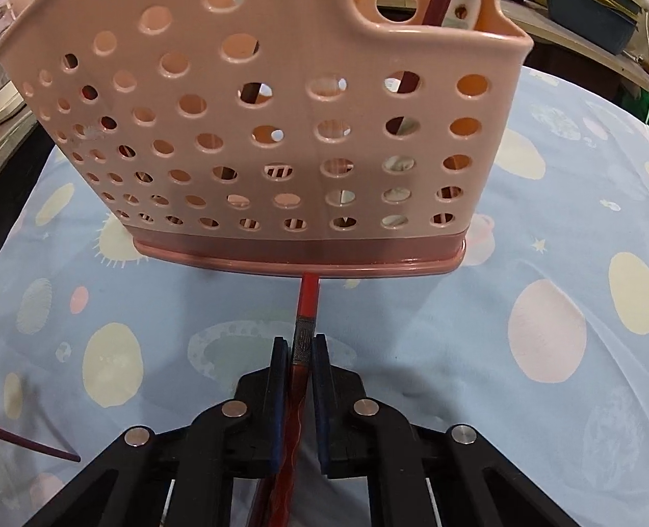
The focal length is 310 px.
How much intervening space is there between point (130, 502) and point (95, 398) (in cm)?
11.5

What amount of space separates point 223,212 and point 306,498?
11.7cm

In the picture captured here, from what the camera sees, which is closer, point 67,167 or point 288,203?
point 288,203

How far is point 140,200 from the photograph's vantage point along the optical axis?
121 millimetres

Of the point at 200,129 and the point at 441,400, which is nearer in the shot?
the point at 200,129

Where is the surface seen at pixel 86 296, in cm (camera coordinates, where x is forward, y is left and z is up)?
(15.5, 14.6, -2.0)

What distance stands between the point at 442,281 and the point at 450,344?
1.15 inches

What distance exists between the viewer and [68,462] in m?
0.101

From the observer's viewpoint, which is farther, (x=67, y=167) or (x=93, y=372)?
(x=67, y=167)

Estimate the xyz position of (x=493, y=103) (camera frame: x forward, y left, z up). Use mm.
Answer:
(69, -47, 43)

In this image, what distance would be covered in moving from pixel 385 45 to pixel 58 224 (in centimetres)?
27.5

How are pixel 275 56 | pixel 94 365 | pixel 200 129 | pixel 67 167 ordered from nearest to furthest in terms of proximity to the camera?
pixel 275 56
pixel 200 129
pixel 94 365
pixel 67 167

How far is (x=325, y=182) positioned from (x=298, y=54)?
45 millimetres

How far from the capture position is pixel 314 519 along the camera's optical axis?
0.091m

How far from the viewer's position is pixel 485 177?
97mm

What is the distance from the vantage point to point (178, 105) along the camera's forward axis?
75 mm

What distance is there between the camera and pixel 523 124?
19.2cm

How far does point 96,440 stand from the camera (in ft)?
0.359

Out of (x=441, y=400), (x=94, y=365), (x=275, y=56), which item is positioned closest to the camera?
(x=275, y=56)

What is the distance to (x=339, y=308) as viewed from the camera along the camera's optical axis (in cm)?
13.5

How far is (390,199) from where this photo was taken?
0.107 m

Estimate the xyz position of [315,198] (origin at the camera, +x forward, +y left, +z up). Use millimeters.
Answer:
(107, 3, 22)

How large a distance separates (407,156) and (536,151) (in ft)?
0.525
